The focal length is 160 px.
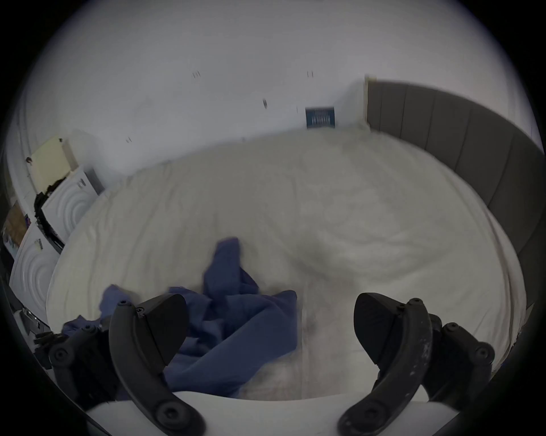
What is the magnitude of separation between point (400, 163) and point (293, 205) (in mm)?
372

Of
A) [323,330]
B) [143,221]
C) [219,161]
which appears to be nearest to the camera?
[323,330]

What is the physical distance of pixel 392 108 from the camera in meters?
0.46

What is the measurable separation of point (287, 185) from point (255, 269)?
0.21 m

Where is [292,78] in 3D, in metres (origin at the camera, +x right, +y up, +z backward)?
(0.105, 0.744, -0.642)

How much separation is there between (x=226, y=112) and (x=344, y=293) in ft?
3.15

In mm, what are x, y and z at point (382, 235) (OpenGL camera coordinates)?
(183, -28, -230)

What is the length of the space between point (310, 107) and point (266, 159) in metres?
0.55

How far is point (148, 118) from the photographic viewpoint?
680 millimetres

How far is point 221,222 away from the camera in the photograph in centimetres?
31.9

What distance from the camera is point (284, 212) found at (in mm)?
307

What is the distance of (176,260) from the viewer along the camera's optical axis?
265 mm

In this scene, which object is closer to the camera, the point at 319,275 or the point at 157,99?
the point at 319,275

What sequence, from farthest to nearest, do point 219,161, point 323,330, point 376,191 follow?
point 219,161
point 376,191
point 323,330

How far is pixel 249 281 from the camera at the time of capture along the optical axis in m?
0.22

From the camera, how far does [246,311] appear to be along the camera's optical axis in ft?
0.55

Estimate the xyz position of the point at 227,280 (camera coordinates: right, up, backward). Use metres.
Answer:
(-0.064, -0.087, -0.211)

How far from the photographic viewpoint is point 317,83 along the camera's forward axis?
2.163 ft

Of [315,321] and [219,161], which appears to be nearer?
[315,321]

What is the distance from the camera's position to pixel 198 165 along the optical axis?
597 mm

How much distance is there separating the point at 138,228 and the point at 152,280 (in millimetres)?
212

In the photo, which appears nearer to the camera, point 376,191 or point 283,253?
point 283,253

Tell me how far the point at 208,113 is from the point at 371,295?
40.00 inches
